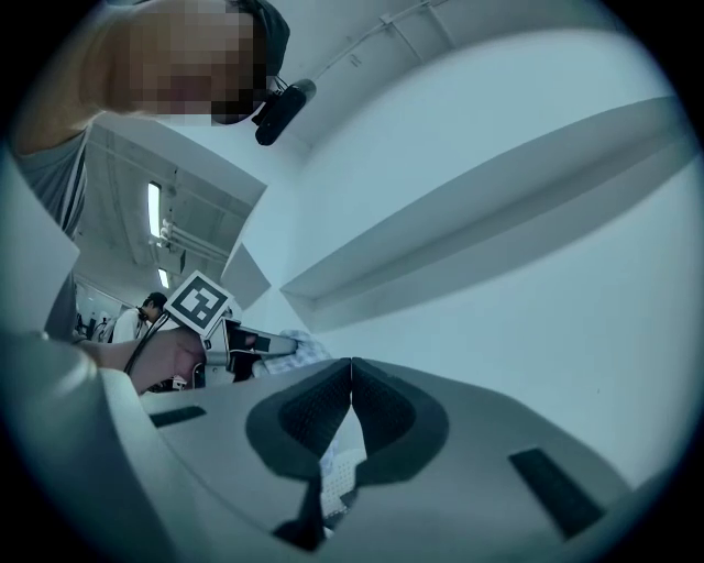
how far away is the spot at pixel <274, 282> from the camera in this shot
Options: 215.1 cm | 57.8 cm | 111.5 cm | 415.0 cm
57.8 cm
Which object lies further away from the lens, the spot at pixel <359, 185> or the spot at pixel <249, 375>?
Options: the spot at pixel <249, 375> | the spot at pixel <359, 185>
the spot at pixel <359, 185>
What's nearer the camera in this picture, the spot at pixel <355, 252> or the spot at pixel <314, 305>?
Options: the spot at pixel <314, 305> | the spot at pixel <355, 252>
the spot at pixel <355, 252>
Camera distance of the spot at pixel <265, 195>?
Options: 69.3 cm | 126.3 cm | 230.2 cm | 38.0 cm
69.3 cm
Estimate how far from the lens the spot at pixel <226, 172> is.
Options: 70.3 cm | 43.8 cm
70.3 cm
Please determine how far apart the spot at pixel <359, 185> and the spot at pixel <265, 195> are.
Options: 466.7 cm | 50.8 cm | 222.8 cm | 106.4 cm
50.8 cm
